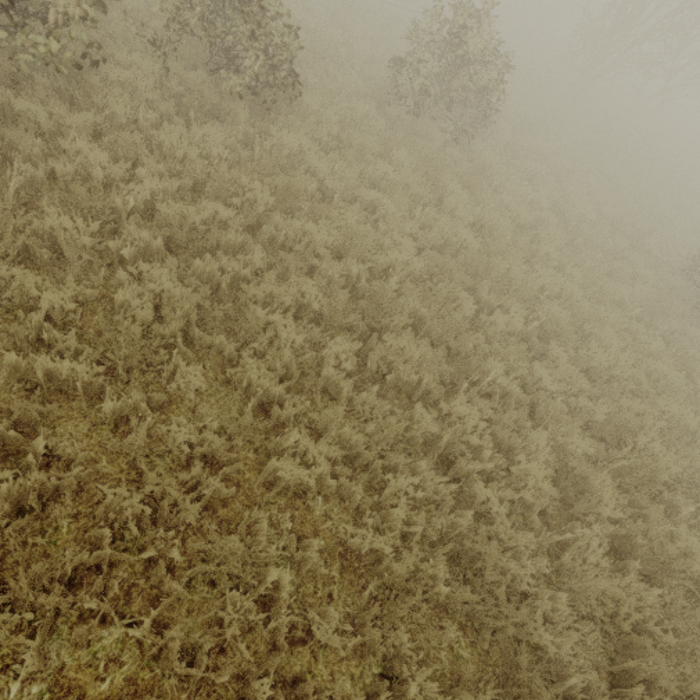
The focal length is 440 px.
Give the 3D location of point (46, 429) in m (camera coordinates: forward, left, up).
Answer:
(3.64, 2.55, -0.66)

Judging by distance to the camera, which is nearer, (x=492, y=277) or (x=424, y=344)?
(x=424, y=344)

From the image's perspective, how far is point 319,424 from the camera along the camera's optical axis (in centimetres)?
468

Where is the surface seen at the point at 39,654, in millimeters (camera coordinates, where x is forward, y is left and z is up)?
(2771, 1942, -1895)

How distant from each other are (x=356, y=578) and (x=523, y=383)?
153 inches

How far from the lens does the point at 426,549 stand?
14.9 feet

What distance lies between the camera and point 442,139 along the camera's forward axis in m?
11.1

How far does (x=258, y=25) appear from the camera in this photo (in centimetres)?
649

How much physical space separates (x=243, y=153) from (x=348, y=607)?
6.22 m

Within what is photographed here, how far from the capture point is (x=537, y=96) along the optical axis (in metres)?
19.6

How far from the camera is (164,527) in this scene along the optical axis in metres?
3.45

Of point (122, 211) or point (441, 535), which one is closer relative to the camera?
point (441, 535)

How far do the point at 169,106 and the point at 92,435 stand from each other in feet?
17.9

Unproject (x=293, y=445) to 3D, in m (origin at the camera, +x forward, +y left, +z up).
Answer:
(4.26, 0.55, -0.90)

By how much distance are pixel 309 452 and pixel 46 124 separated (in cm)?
535

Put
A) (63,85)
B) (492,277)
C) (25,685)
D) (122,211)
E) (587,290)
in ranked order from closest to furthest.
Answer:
(25,685)
(122,211)
(63,85)
(492,277)
(587,290)

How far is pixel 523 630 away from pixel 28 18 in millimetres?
9446

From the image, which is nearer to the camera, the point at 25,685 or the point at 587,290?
the point at 25,685

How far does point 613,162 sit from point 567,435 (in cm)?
1624

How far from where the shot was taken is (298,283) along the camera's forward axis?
5.57m

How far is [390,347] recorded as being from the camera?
563 cm

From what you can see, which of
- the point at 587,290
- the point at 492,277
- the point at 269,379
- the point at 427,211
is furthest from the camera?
the point at 587,290

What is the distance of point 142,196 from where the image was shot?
527cm
